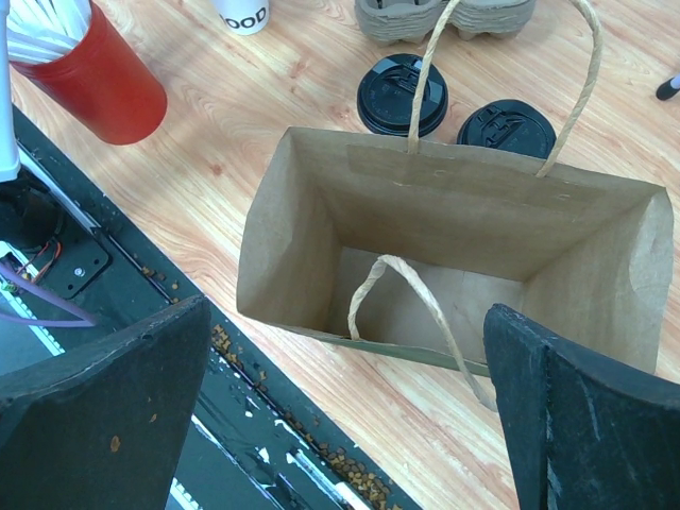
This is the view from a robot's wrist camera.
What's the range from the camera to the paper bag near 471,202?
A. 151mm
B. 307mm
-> B
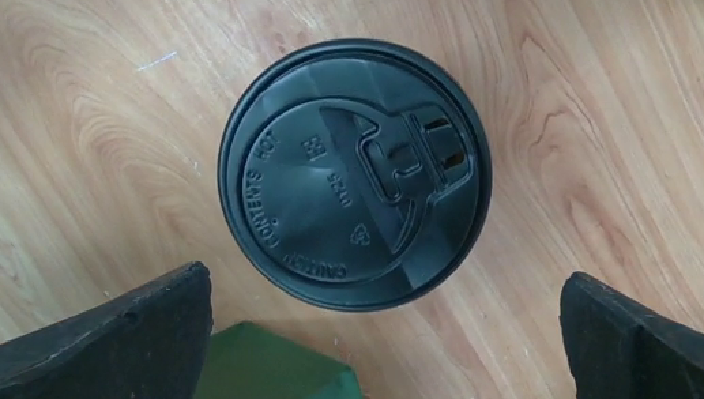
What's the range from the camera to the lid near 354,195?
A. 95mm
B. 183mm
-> B
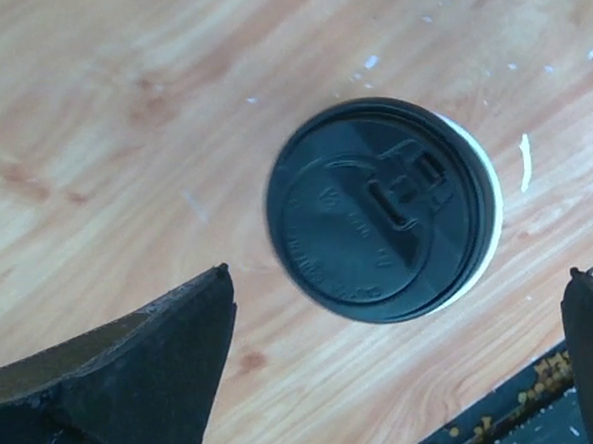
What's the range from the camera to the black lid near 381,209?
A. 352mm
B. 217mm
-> B
